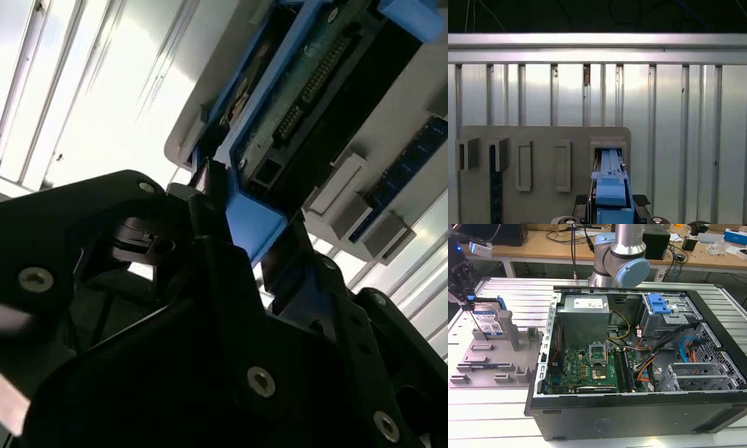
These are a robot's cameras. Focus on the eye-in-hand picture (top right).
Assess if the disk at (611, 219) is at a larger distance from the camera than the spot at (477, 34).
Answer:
No
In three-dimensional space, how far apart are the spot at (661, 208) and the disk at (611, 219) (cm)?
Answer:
I get 18.8 centimetres.
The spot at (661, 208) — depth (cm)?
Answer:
28.9 centimetres, roughly.
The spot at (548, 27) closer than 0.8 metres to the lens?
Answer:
No
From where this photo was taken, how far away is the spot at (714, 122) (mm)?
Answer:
Approximately 288 millimetres.
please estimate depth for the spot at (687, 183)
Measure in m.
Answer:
Maybe 0.288 metres.
